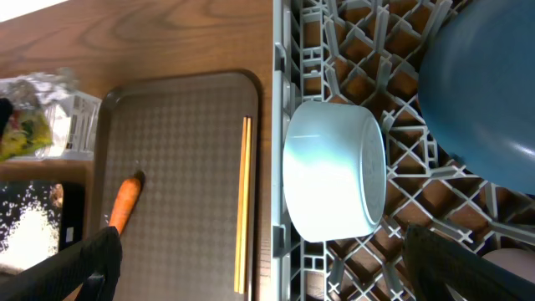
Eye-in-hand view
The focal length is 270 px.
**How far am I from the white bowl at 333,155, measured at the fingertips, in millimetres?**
That's about 100 mm.

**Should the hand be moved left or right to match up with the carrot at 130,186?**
Left, no doubt.

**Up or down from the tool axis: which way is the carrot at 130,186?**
You'd move down.

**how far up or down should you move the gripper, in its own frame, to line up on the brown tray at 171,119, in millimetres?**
You'd move 68 mm down.

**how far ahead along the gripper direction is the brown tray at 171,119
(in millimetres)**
Estimated 344 mm.

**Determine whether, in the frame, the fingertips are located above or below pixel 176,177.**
The fingertips appear below pixel 176,177 in the frame.

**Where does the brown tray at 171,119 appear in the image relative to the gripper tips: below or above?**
The brown tray at 171,119 appears above the gripper tips in the image.

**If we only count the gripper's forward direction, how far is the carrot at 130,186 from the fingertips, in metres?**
It's 0.289 m.

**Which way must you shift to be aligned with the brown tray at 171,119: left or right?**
It's left for the brown tray at 171,119.

